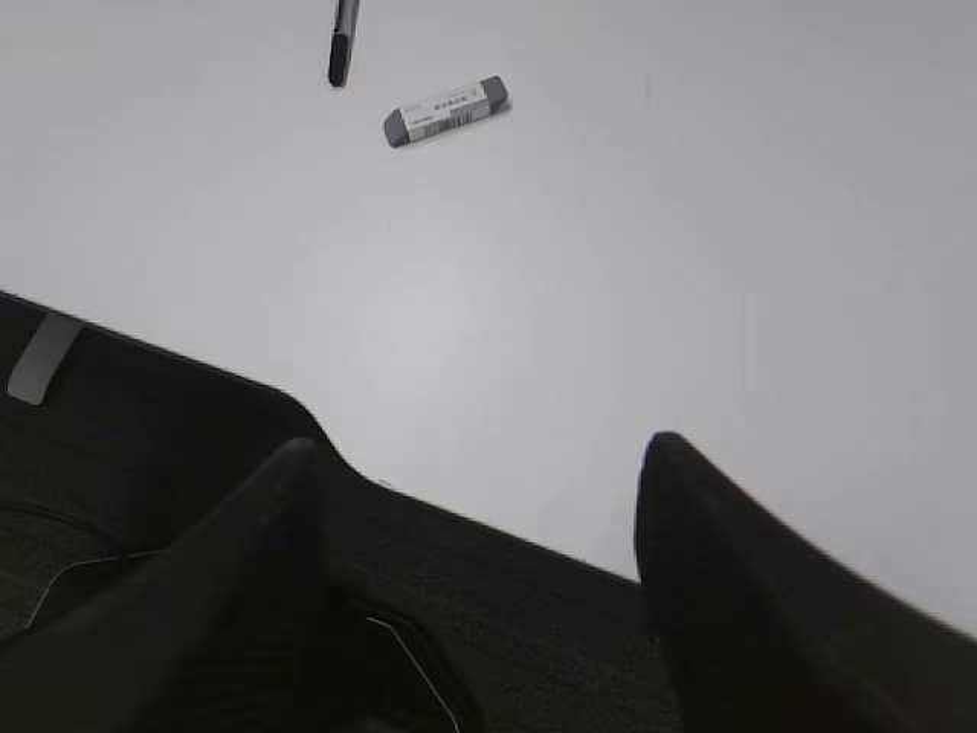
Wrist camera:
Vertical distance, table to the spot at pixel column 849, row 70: 0 cm
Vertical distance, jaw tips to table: 20 cm
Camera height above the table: 32 cm
